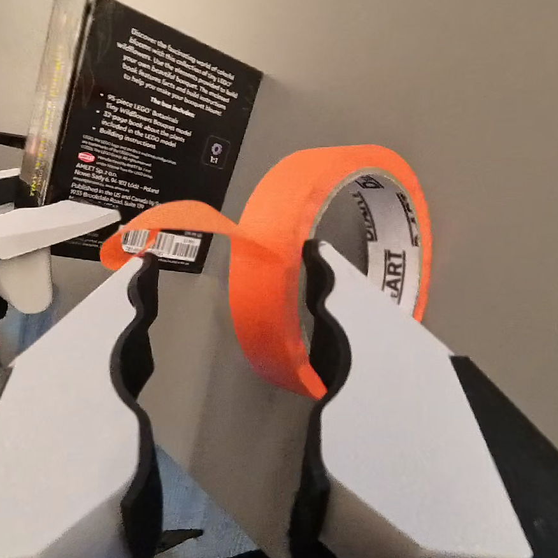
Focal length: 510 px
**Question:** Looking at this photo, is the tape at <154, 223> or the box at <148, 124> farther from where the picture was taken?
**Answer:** box

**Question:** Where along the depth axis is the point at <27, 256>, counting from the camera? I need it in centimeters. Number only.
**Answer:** 25.8

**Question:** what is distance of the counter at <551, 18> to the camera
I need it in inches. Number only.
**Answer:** 8.1

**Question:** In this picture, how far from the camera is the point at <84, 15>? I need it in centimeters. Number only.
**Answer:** 24.2

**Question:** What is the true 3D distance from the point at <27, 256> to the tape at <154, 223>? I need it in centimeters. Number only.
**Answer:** 11.1

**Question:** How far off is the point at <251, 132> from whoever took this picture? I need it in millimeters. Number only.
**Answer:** 322

